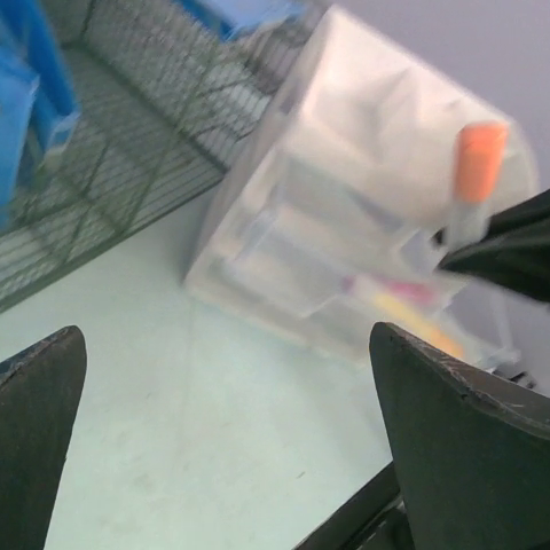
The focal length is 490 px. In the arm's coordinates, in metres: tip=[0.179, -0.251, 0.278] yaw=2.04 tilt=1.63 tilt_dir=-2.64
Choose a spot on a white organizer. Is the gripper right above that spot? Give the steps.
White organizer: at (319, 257)
Where the gripper would land: below the picture
Offset right in the picture ~ 0.138 m
Offset up in the picture ~ 0.199 m
Picture right, in the arm's axes = (cos(yaw), sin(yaw)) = (cos(2.04), sin(2.04)) = (-0.452, 0.892)
Picture up, in the arm's axes = (-sin(yaw), cos(yaw)) = (-0.892, -0.452)
Move = offset right * picture right + offset up * picture up = 0.138 * (-0.452, 0.892) + 0.199 * (-0.892, -0.452) = (-0.240, 0.033) m
New position = tip + move = (0.179, -0.251) + (-0.240, 0.033) = (-0.061, -0.218) m
Length of the move = sqrt((-0.240)**2 + 0.033**2) = 0.242 m
Lined up (within 0.02 m)? 0.242 >= 0.02, so no
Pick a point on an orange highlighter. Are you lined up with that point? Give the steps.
Orange highlighter: at (480, 143)
Where the gripper would land: below the picture
Offset right in the picture ~ 0.132 m
Offset up in the picture ~ 0.145 m
Picture right, in the arm's axes = (cos(yaw), sin(yaw)) = (cos(2.04), sin(2.04)) = (-0.452, 0.892)
Picture up, in the arm's axes = (-sin(yaw), cos(yaw)) = (-0.892, -0.452)
Move = offset right * picture right + offset up * picture up = 0.132 * (-0.452, 0.892) + 0.145 * (-0.892, -0.452) = (-0.189, 0.052) m
New position = tip + move = (0.179, -0.251) + (-0.189, 0.052) = (-0.010, -0.199) m
Length of the move = sqrt((-0.189)**2 + 0.052**2) = 0.196 m
Lined up (within 0.02 m)? 0.196 >= 0.02, so no
